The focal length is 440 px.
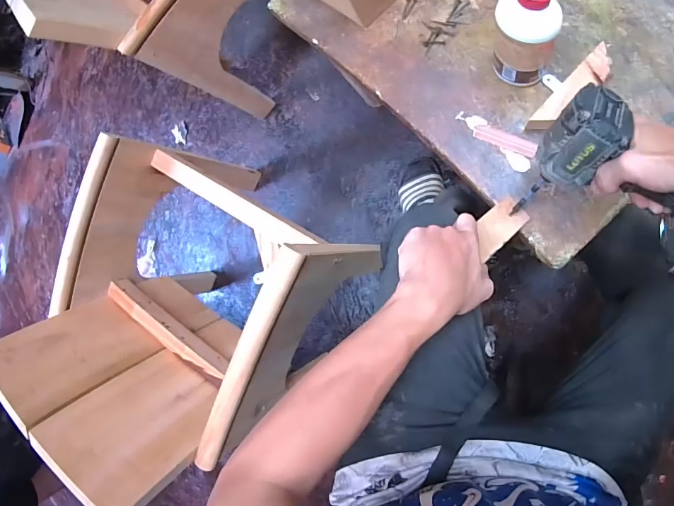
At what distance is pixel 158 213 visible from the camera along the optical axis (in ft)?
4.516

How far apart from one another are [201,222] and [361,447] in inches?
38.62

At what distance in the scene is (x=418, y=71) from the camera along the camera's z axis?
1.775 ft

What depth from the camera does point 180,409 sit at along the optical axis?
67.0 cm

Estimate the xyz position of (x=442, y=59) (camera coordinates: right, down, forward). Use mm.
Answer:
(129, -263, 532)

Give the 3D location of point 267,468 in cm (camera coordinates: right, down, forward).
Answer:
(-6.2, 16.8, 31.5)

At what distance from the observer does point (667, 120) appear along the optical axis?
437 millimetres

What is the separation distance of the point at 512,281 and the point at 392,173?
40.4 centimetres

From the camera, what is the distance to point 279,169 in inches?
47.26

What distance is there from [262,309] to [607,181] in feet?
1.397

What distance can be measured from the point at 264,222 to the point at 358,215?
42.5cm

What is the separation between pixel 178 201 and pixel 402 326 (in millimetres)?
1160

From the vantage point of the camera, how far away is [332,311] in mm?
1128

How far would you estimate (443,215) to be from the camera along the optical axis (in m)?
0.545

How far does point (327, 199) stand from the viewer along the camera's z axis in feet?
3.788

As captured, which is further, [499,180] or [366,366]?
[499,180]

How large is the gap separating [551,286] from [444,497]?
742mm

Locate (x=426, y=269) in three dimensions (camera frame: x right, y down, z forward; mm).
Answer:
(83, 15, 397)

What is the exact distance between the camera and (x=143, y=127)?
1434 mm
